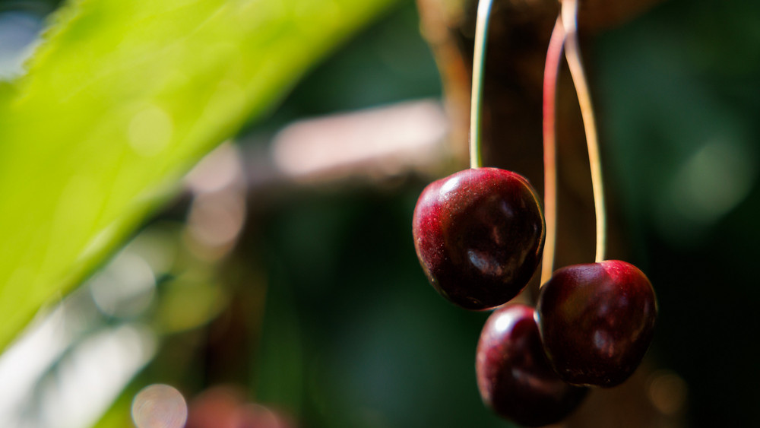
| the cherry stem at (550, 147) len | 1.8 inches |
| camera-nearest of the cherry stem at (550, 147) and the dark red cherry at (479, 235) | the dark red cherry |
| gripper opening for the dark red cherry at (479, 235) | 0.8 inches |
